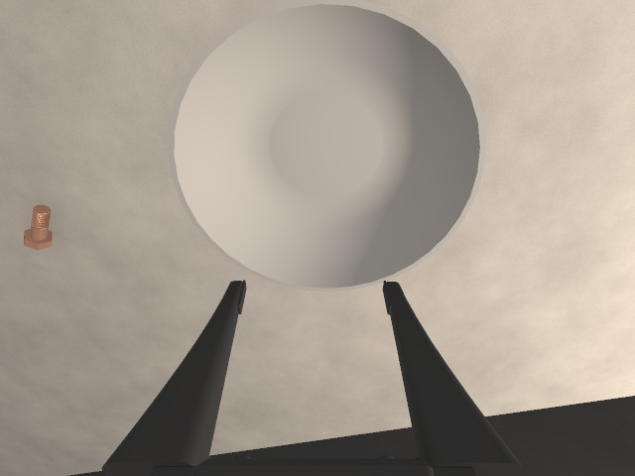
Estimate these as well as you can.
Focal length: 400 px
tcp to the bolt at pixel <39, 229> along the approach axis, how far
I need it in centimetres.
about 9.0 centimetres

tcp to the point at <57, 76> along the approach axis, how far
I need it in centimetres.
about 10.1 centimetres

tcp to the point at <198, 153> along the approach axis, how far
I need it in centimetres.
about 7.2 centimetres

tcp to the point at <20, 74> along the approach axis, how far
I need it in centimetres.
about 10.2 centimetres

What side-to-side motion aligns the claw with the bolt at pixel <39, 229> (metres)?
0.184 metres to the left

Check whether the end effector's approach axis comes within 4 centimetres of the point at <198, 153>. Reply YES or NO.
NO

